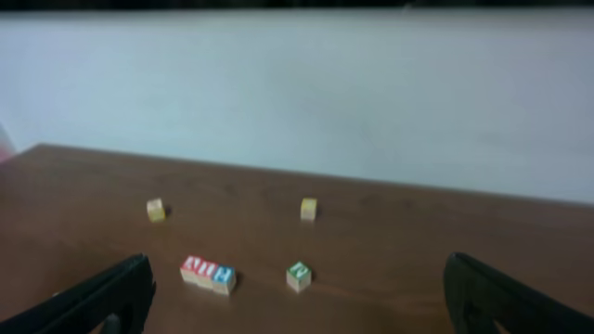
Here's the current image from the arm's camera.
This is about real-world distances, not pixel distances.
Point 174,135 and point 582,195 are 100.3 centimeters apart.
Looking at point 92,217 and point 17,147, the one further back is point 17,147.
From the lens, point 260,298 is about 48.5 centimeters away.
